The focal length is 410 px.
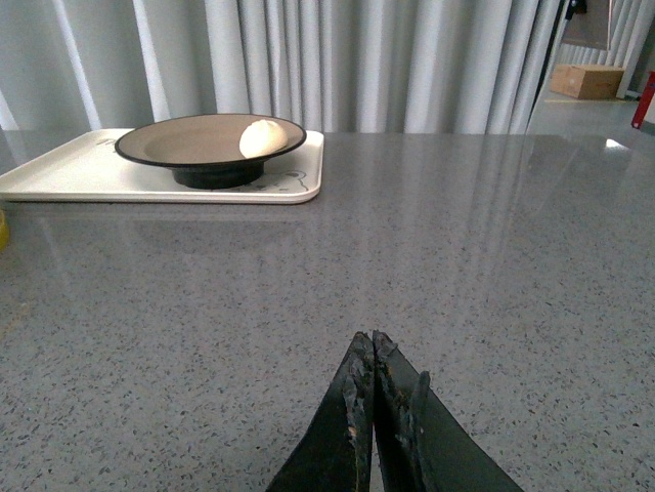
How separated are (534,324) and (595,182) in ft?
1.109

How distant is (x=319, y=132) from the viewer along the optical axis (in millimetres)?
722

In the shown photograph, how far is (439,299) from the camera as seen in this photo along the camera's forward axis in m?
0.302

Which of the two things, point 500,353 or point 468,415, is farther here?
point 500,353

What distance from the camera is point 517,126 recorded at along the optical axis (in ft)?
2.378

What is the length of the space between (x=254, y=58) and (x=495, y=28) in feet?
1.267

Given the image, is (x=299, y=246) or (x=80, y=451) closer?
(x=80, y=451)

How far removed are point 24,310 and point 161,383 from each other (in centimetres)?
13.9

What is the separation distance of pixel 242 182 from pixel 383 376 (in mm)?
436

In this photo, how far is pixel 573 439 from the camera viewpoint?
8.01 inches

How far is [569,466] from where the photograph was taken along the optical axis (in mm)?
191

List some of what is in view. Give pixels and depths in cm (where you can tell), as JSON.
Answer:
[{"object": "bun", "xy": [263, 138], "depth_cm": 46.5}, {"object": "tray", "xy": [73, 173], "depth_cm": 52.2}, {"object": "cardboard box", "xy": [585, 79]}, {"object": "plate", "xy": [184, 140], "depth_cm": 56.1}]

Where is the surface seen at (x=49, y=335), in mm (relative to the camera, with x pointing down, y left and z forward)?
(55, 182, 264)

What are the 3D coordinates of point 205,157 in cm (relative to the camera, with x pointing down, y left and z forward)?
(-12.5, 16.4, 54.2)

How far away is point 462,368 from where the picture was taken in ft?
0.799

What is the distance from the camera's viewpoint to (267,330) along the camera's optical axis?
0.887ft

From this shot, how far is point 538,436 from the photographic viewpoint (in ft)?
0.670

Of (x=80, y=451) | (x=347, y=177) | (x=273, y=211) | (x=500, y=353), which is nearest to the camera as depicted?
(x=80, y=451)
